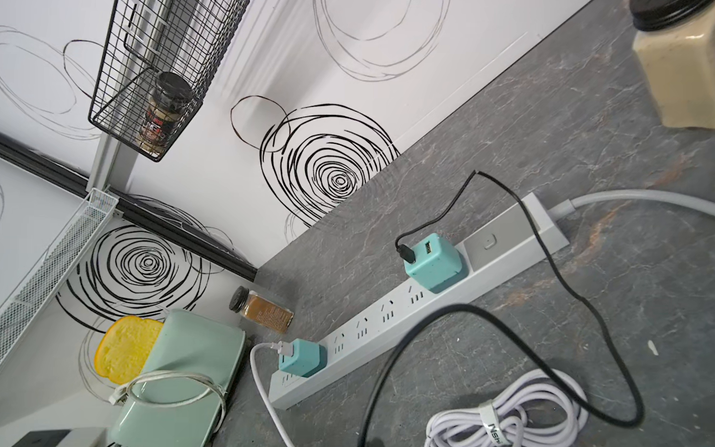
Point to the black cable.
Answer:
[456, 308]

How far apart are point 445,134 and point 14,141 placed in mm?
902

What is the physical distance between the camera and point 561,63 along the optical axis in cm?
40.2

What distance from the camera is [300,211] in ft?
2.660

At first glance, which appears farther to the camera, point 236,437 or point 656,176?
point 236,437

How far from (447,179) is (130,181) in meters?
0.772

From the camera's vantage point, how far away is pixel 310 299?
0.553m

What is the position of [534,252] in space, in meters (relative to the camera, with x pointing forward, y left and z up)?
(0.282, -0.158, -0.024)

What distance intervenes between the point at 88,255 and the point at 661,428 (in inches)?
37.93

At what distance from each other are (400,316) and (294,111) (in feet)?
1.501

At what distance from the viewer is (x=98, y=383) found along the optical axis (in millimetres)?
687

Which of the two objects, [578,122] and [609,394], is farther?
[578,122]

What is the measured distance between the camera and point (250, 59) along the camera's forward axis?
0.606m

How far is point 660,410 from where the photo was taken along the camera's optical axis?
18.2 cm

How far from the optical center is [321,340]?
1.418ft

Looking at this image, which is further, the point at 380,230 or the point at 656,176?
the point at 380,230

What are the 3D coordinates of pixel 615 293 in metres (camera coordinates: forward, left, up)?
(0.230, -0.191, -0.048)

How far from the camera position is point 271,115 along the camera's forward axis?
667mm
